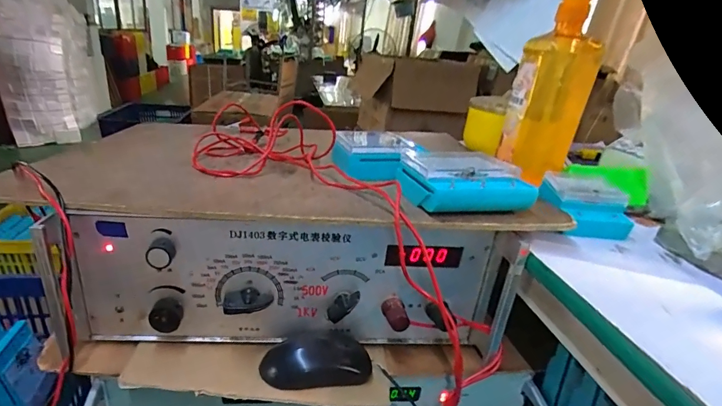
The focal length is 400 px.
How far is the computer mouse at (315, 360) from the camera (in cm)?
41.9
